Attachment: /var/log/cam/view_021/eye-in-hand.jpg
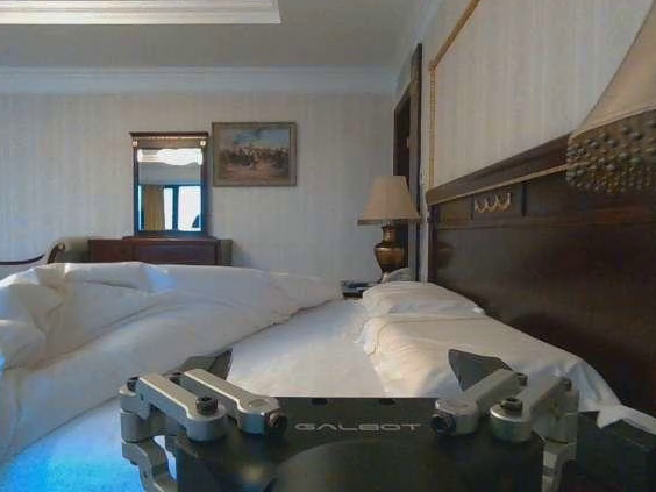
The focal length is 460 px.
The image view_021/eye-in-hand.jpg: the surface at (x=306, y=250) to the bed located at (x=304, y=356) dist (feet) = 9.9
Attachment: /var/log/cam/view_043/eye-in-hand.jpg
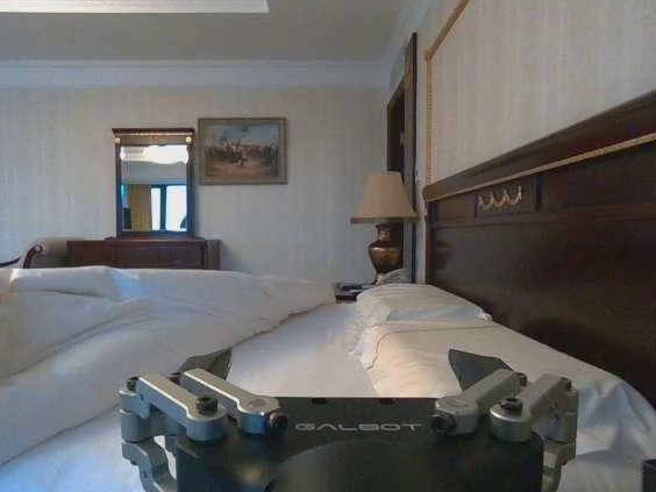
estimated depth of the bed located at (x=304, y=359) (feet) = 4.3
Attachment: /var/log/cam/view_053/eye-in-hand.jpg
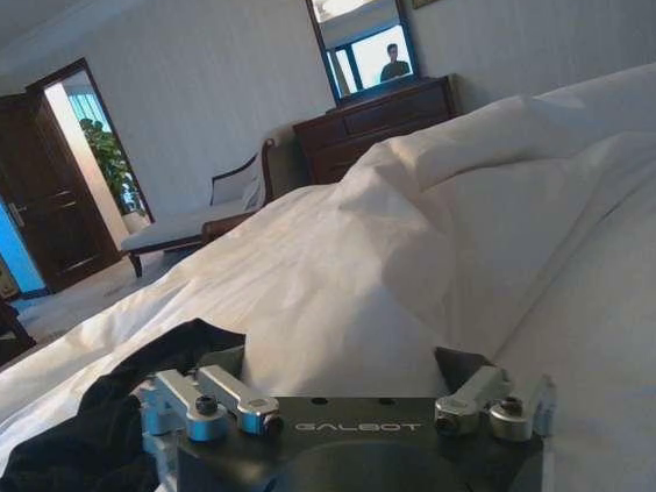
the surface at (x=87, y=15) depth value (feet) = 13.6
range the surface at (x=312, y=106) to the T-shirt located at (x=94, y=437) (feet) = 11.7
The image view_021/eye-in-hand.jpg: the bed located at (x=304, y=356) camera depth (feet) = 4.4
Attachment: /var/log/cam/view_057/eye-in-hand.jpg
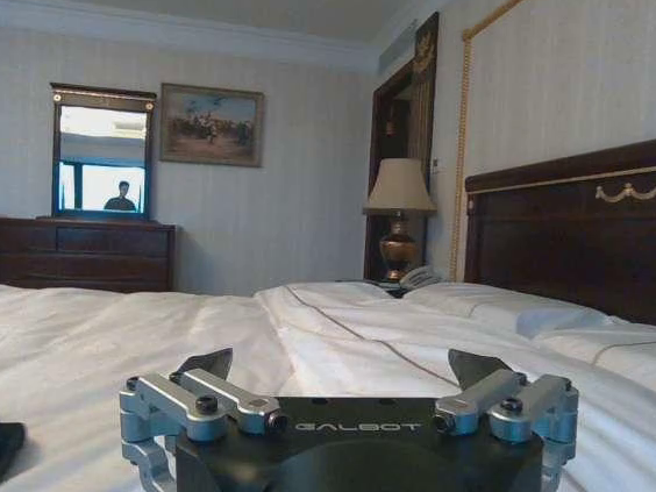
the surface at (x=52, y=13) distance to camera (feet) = 10.9
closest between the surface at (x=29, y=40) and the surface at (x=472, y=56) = surface at (x=472, y=56)
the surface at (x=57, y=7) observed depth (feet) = 10.9
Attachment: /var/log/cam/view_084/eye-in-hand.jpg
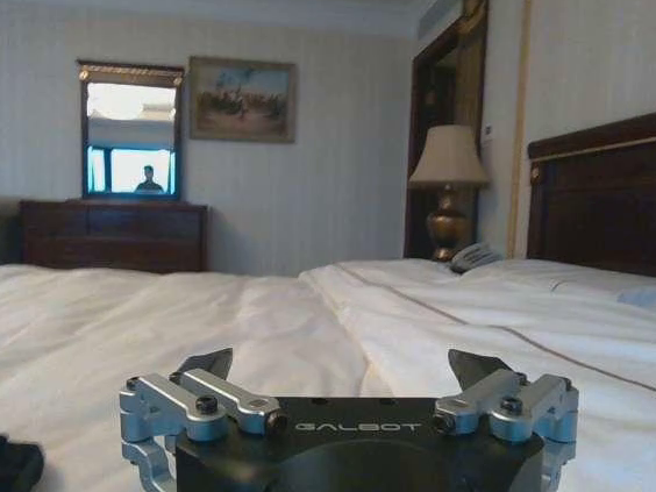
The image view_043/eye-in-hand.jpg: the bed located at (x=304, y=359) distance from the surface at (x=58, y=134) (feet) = 12.8
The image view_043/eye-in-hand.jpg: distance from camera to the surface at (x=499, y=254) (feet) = 5.0
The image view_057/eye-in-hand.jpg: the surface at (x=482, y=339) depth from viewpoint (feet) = 2.4
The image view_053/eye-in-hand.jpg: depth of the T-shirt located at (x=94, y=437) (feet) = 1.5
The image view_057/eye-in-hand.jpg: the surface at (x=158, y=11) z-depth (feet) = 11.1
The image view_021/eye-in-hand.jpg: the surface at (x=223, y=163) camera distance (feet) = 14.2
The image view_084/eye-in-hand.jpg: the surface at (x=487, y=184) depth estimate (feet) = 7.8
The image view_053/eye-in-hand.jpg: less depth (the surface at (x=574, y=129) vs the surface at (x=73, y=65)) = surface at (x=574, y=129)
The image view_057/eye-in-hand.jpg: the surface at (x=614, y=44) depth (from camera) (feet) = 5.0
